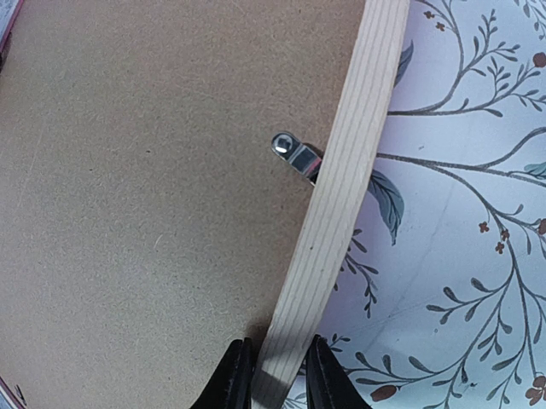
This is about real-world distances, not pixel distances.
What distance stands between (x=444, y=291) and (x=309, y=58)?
0.097 metres

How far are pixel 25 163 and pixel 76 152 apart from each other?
0.206 feet

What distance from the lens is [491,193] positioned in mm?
84

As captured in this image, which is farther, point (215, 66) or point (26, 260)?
point (26, 260)

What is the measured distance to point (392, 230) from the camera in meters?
0.094

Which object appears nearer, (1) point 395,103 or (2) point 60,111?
(1) point 395,103

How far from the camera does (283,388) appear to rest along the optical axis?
0.084m

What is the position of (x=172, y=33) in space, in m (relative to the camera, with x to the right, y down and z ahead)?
(-0.044, -0.074, 0.106)

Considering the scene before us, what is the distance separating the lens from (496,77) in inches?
3.21

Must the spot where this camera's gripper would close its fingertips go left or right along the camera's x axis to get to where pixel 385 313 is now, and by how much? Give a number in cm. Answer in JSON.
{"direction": "right", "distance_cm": 3.9}

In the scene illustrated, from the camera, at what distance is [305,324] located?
0.084 meters

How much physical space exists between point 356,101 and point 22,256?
0.211 m

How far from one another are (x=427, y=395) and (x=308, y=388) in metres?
0.051

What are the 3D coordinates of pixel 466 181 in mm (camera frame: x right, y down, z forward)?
(67, -7, 87)

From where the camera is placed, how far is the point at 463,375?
0.279ft

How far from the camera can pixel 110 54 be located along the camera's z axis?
0.380 feet

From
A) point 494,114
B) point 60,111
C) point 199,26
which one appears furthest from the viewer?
point 60,111

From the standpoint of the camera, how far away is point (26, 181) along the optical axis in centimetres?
13.7

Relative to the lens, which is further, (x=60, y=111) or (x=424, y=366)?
(x=60, y=111)

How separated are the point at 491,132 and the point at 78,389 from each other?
0.832 feet

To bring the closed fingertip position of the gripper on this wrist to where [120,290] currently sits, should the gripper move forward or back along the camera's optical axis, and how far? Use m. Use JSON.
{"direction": "forward", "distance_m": 0.019}

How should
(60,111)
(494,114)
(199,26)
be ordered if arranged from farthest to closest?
1. (60,111)
2. (199,26)
3. (494,114)

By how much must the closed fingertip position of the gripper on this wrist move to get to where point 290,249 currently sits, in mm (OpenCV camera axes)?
(4, -37, 2)

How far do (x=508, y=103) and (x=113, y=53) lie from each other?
17.5cm

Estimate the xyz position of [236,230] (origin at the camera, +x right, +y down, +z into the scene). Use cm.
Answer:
(-1.3, 0.9, 9.9)

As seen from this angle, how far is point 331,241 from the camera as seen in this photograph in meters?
0.082

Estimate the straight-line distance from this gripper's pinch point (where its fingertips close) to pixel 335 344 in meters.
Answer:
0.023
